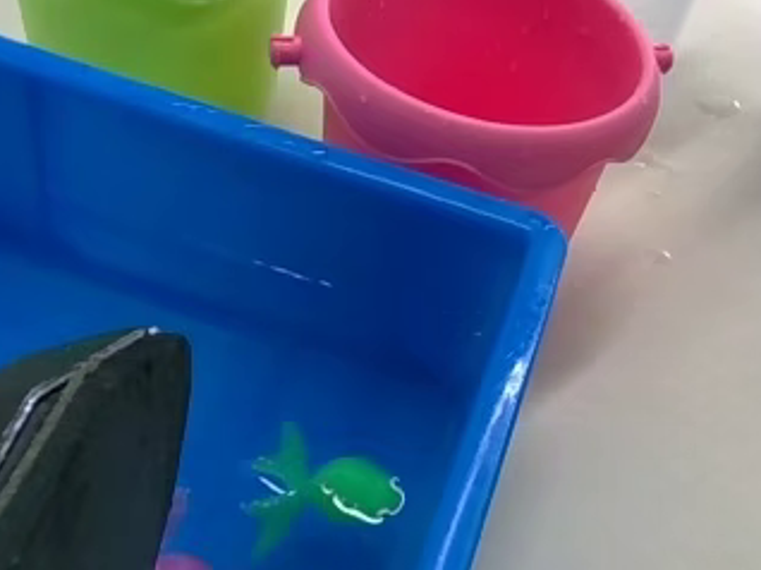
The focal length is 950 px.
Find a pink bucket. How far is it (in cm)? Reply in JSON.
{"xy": [477, 65], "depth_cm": 33.3}
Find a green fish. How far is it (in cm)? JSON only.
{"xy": [350, 487], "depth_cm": 24.5}
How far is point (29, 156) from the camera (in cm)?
26.3
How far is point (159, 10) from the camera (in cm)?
28.0
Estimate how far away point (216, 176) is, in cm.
25.9
